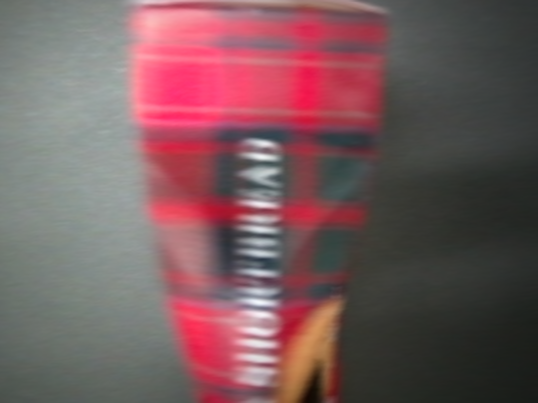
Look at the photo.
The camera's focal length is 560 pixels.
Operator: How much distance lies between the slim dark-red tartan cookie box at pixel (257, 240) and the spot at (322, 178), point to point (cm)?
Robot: Around 2.2 cm, point to point.
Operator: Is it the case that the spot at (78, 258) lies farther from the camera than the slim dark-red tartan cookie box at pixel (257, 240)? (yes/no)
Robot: yes
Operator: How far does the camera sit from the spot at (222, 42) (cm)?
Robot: Roughly 12.8 cm from the viewpoint.
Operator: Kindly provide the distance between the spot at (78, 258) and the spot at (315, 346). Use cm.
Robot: They're about 14.1 cm apart.
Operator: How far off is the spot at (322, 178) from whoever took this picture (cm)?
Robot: Looks like 13.4 cm.
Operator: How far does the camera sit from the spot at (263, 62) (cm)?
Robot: I'd estimate 12.9 cm.
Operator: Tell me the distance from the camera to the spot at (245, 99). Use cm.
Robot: The depth is 12.9 cm.
